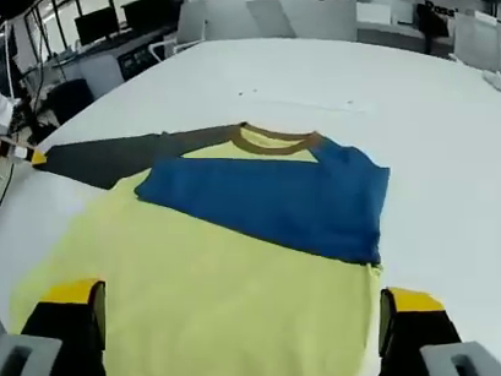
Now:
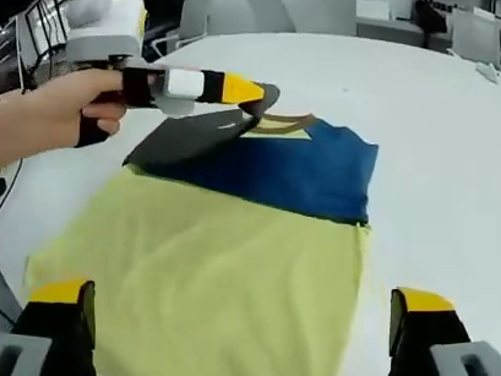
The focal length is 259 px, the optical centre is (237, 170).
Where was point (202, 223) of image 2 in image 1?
[198, 260]
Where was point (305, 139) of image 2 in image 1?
[310, 161]
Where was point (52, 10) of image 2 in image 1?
[50, 13]
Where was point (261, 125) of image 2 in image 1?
[262, 144]
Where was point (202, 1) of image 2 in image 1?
[200, 5]
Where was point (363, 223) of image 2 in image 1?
[374, 264]
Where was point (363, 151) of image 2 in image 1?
[373, 176]
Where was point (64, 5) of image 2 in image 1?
[62, 8]
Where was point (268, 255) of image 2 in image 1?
[270, 299]
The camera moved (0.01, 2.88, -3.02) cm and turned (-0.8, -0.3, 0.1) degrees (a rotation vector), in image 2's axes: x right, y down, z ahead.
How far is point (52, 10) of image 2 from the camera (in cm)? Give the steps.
Same point in image 1: (50, 13)
Lens distortion: too large to triangulate
Depth ≈ 368.0 cm
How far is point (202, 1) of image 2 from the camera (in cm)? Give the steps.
Same point in image 1: (200, 5)
Lens distortion: too large to triangulate
Depth ≈ 185.2 cm
